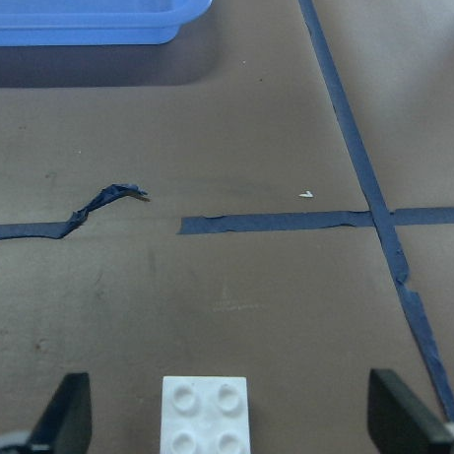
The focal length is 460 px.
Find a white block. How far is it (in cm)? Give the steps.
Position in the image: (205, 409)
Endpoints: (162, 415), (247, 415)
Span in the image = 247 − 162 = 85 px
Physical span ≈ 3.1 cm
Distance from the camera = focal length × physical span / span in the image = 460 × 3.1 / 85 = 16.8 cm
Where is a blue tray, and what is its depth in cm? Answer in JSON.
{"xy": [45, 20], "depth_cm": 26.1}
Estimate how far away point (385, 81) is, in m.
0.294
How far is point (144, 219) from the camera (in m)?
0.232
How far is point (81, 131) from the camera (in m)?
0.261
